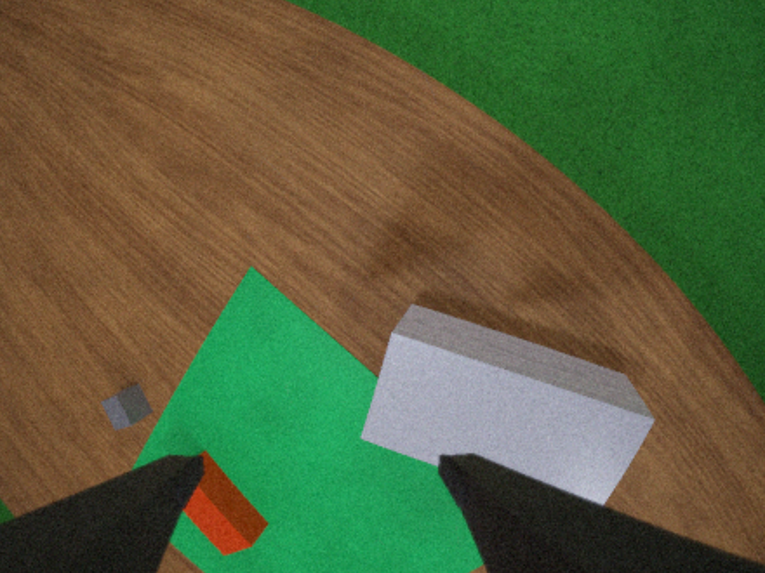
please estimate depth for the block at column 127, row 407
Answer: Around 307 mm.
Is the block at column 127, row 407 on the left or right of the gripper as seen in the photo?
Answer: Going by the photo, left.
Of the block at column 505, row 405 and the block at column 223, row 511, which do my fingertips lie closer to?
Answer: the block at column 505, row 405
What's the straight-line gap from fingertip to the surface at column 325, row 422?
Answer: Around 158 mm to the surface at column 325, row 422.
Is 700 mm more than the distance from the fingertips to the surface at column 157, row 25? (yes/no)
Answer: Yes
